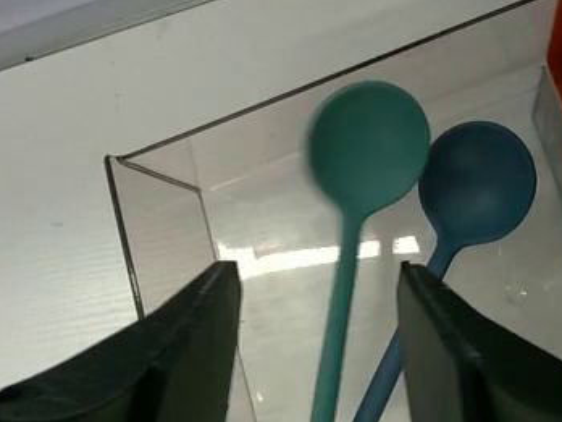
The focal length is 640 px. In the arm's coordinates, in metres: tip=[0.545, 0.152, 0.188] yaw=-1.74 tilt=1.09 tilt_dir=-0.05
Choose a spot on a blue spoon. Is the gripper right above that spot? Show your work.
Blue spoon: pixel (477, 186)
Where the gripper would land: (405, 306)
Error right in the image ≈ 0.038 m
Error up in the image ≈ 0.036 m
Image right, in the arm's axes = (cos(yaw), sin(yaw)) = (cos(-1.74), sin(-1.74)) = (-0.168, -0.986)
Image up, in the arm's axes = (-sin(yaw), cos(yaw)) = (0.986, -0.168)
Move = error right × image right + error up × image up = 0.038 × (-0.168, -0.986) + 0.036 × (0.986, -0.168) = (0.029, -0.044) m
Target = tip + move = (0.545, 0.152) + (0.029, -0.044) = (0.574, 0.108) m
Distance to move = √(0.029² + (-0.044)²) = 0.053 m
Lined up (within 0.02 m)? 0.053 ≥ 0.02, so no
